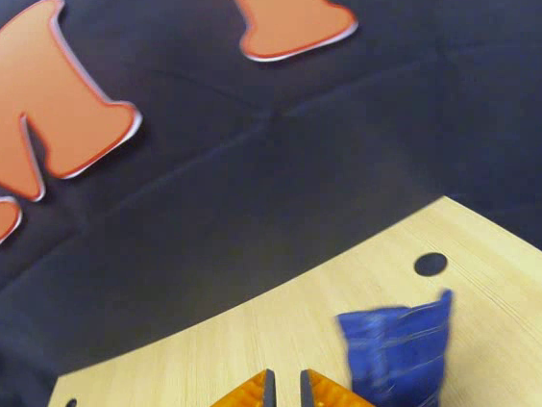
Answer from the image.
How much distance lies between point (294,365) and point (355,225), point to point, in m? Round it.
0.27 m
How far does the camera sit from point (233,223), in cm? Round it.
44 cm
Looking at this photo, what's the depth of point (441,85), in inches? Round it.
15 in
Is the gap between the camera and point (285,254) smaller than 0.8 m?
yes
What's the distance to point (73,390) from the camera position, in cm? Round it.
49 cm
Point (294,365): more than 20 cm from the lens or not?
yes
